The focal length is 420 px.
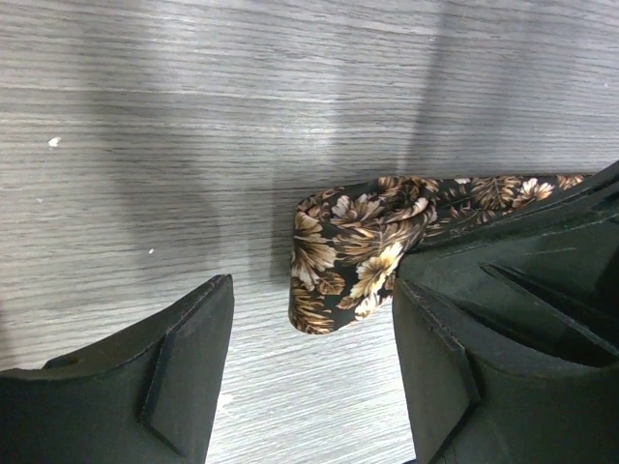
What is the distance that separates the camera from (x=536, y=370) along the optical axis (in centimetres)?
6.3

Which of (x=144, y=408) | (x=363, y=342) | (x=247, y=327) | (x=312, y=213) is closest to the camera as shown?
(x=144, y=408)

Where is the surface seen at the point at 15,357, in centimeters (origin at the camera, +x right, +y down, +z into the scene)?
(-10.0, 4.3, 14.3)

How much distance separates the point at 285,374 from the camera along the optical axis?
199 mm

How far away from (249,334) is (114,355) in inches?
4.10

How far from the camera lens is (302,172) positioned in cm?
15.7

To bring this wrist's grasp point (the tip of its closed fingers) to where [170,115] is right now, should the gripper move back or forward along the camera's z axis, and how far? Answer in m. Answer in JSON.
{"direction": "back", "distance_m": 0.019}

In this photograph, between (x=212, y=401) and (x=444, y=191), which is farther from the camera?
(x=444, y=191)

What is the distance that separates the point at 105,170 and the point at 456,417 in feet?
0.386

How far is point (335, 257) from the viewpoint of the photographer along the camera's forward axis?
14.7 centimetres

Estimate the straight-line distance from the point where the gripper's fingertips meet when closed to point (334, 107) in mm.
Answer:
64

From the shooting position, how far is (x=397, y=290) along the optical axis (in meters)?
0.137

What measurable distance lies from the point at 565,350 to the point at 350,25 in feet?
0.426

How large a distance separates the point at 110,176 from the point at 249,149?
0.147 feet

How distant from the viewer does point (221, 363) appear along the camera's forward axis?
0.131 meters

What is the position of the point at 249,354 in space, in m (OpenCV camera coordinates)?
(-0.027, 0.054, 0.184)

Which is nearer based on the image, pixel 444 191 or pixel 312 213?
pixel 312 213

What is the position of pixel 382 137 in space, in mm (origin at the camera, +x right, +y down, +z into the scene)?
(29, -37, 164)

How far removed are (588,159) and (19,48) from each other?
0.253 meters

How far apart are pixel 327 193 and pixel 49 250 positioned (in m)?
0.095

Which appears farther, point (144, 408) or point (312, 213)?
point (312, 213)

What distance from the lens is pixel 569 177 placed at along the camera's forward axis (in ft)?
0.709

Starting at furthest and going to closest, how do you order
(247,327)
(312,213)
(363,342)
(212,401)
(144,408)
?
1. (363,342)
2. (247,327)
3. (312,213)
4. (212,401)
5. (144,408)

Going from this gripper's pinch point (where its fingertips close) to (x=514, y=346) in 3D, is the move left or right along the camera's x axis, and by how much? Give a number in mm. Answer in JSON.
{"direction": "right", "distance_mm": 41}

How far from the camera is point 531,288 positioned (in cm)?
13.5

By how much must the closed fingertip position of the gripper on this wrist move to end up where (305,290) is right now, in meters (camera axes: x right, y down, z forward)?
(-0.002, 0.002, 0.003)

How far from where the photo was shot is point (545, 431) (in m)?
0.054
